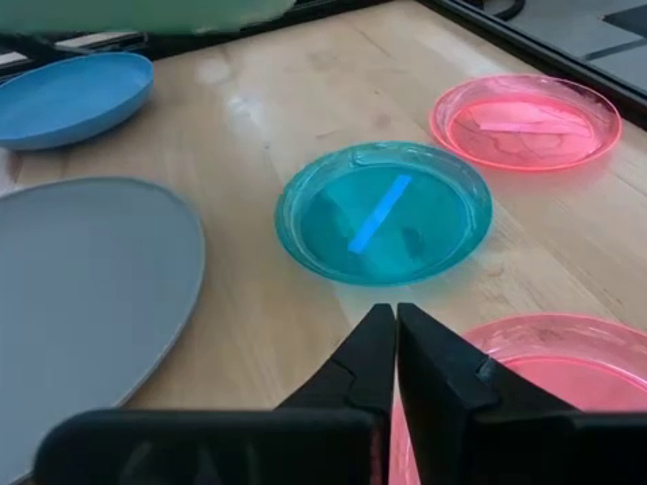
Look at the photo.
Query: What's the depth to the point @ (321, 216)? Use a full sentence.
Result: In camera coordinates, the point @ (321, 216) has a depth of 33.7 cm.
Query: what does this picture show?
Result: a black gripper over a light wooden surface with several colourful plates and dishes on it.
Query: Distance of the pink plate @ (577, 371) relative to the point @ (321, 216)? Use a full sentence.
Result: In the real scene, the point @ (321, 216) and the pink plate @ (577, 371) are separated by 19.9 cm, point to point.
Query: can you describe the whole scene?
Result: a light wood tabletop has see-through pink and teal plates on it, along with a blue dish and a big grey rounded item on the left. the teal plate has a strip of blue tape on it. a black gripper reaches in from the bottom, and something pale green is partly visible at the top.
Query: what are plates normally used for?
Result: they're normally used for serving and eating food.
